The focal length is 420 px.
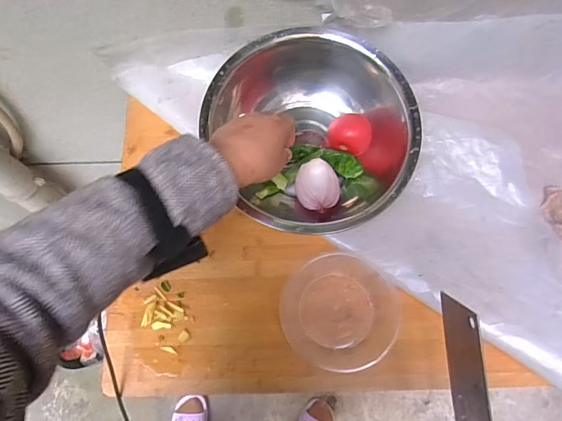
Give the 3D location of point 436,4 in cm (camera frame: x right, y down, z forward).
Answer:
(20.3, -26.9, 54.2)

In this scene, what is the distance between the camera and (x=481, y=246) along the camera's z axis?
573mm

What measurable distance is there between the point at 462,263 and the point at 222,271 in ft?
1.089

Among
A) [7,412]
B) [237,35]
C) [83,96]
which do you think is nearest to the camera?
[7,412]

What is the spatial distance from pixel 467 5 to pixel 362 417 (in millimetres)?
1191

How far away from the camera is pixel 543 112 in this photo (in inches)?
25.34

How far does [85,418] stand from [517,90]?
1440 millimetres

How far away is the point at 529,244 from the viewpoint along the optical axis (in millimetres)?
567

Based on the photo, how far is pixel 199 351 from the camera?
1.832 ft

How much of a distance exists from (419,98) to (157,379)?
0.556 m

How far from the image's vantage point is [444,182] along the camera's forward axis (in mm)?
610

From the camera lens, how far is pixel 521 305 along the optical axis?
52.8cm

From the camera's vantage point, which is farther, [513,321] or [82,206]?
[513,321]

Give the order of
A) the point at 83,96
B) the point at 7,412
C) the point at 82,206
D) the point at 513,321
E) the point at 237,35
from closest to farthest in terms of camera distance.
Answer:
the point at 7,412 → the point at 82,206 → the point at 513,321 → the point at 237,35 → the point at 83,96

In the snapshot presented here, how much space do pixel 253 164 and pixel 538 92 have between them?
50.9cm

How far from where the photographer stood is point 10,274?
259 mm

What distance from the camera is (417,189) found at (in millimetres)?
606

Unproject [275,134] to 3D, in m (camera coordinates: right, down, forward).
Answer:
(-0.005, -0.076, 0.416)

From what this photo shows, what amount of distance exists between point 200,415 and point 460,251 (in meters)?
1.025

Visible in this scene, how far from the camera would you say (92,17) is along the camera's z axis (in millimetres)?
567

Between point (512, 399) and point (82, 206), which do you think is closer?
point (82, 206)

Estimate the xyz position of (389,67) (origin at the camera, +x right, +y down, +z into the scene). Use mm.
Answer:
(143, -189, 551)

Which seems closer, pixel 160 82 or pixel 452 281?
pixel 452 281
